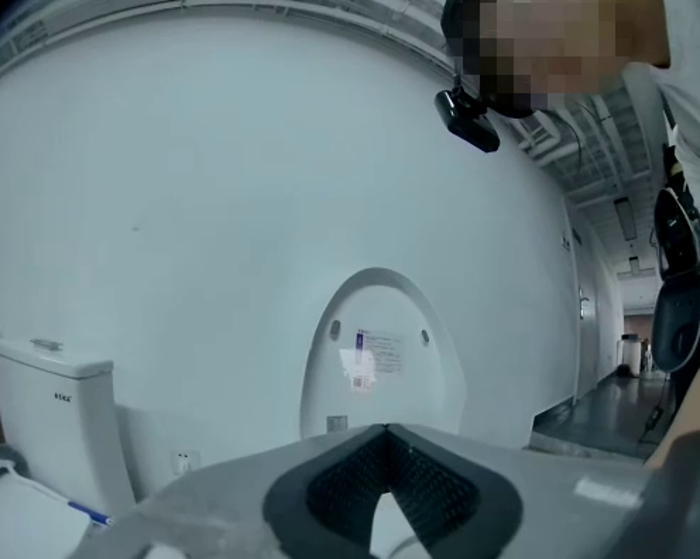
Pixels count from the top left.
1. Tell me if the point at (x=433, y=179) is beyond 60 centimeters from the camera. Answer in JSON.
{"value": true}
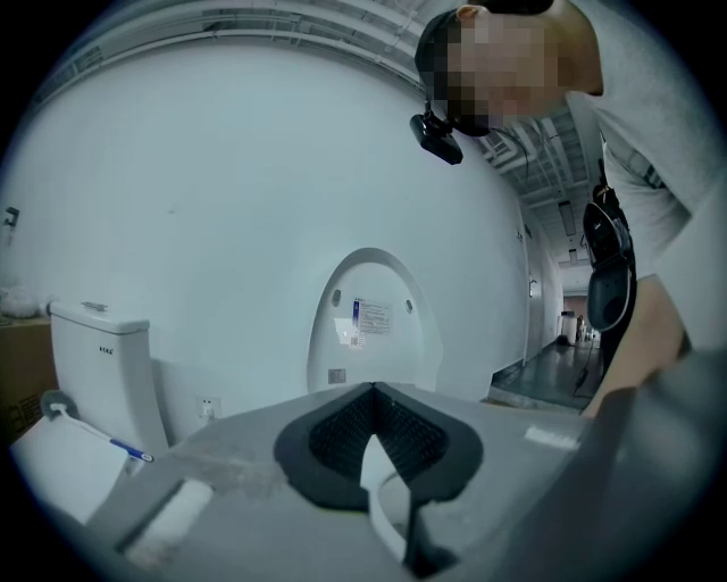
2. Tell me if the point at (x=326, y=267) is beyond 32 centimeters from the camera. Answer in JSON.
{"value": true}
